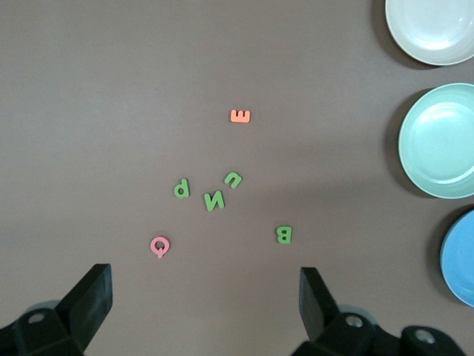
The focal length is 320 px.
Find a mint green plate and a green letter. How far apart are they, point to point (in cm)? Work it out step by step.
Mint green plate: at (443, 140), depth ≈ 56.4 cm
Green letter: at (211, 202), depth ≈ 56.4 cm
Difference in the image plane ≈ 42.5 cm
Depth difference = 56.4 - 56.4 = 0.0 cm
Distance = √(difference in the image plane² + depth difference²) = √(42.5² + 0.0²) = 42.5 cm
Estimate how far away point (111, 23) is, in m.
0.54
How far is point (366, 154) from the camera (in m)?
0.57
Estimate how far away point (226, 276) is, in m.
0.58
